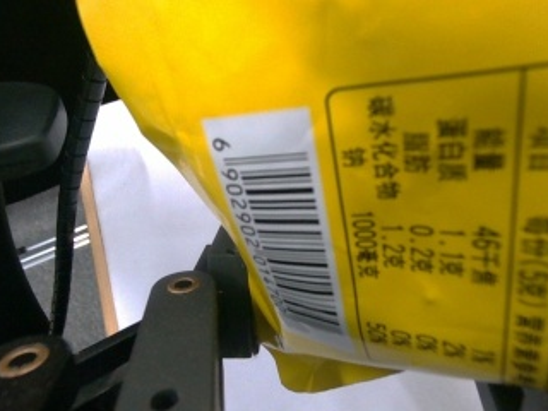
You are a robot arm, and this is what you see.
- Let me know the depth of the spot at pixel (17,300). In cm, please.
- Roughly 27.8 cm from the viewpoint.
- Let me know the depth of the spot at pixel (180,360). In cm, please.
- Roughly 6.2 cm from the viewpoint.
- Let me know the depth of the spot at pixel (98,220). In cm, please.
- Roughly 24.4 cm from the viewpoint.
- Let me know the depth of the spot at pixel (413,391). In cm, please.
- Roughly 15.0 cm from the viewpoint.
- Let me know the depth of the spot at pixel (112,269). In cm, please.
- Roughly 21.6 cm from the viewpoint.
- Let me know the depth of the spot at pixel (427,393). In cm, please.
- Roughly 14.8 cm from the viewpoint.
